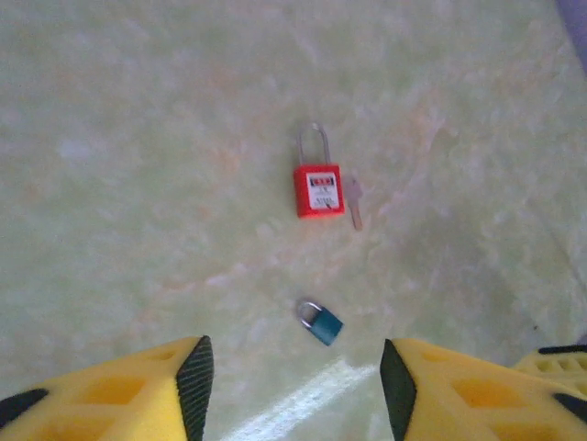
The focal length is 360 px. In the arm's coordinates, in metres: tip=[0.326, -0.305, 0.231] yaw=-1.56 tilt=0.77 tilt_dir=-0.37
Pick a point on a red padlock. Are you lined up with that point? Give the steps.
Red padlock: at (318, 188)
Where the gripper would land, going straight down: (209, 302)
Offset right in the picture ≈ 0.086 m
Offset up in the picture ≈ 0.099 m
Picture right, in the arm's axes = (cos(yaw), sin(yaw)) = (cos(-1.56), sin(-1.56)) = (0.011, -1.000)
Picture up, in the arm's axes = (-sin(yaw), cos(yaw)) = (1.000, 0.011)
Move = offset right · picture right + offset up · picture up = 0.086 · (0.011, -1.000) + 0.099 · (1.000, 0.011) = (0.100, -0.085) m
Target = tip + move = (0.326, -0.305) + (0.100, -0.085) = (0.426, -0.390) m
Length of the move = √(0.100² + (-0.085)²) = 0.131 m
Lined up (within 0.02 m)? 0.131 ≥ 0.02, so no
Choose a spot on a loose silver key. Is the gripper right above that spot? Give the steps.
Loose silver key: at (354, 200)
Where the gripper would land, going straight down: (209, 302)
Offset right in the picture ≈ 0.132 m
Offset up in the picture ≈ 0.098 m
Picture right, in the arm's axes = (cos(yaw), sin(yaw)) = (cos(-1.56), sin(-1.56)) = (0.011, -1.000)
Picture up, in the arm's axes = (-sin(yaw), cos(yaw)) = (1.000, 0.011)
Move = offset right · picture right + offset up · picture up = 0.132 · (0.011, -1.000) + 0.098 · (1.000, 0.011) = (0.099, -0.131) m
Target = tip + move = (0.326, -0.305) + (0.099, -0.131) = (0.425, -0.436) m
Length of the move = √(0.099² + (-0.131)²) = 0.164 m
Lined up (within 0.02 m)? 0.164 ≥ 0.02, so no
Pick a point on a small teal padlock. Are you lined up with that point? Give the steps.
Small teal padlock: at (320, 322)
Where the gripper would land, going straight down: (209, 302)
Offset right in the picture ≈ 0.095 m
Offset up in the picture ≈ -0.015 m
Picture right, in the arm's axes = (cos(yaw), sin(yaw)) = (cos(-1.56), sin(-1.56)) = (0.011, -1.000)
Picture up, in the arm's axes = (-sin(yaw), cos(yaw)) = (1.000, 0.011)
Move = offset right · picture right + offset up · picture up = 0.095 · (0.011, -1.000) + (-0.015) · (1.000, 0.011) = (-0.014, -0.095) m
Target = tip + move = (0.326, -0.305) + (-0.014, -0.095) = (0.312, -0.400) m
Length of the move = √((-0.014)² + (-0.095)²) = 0.096 m
Lined up (within 0.02 m)? 0.096 ≥ 0.02, so no
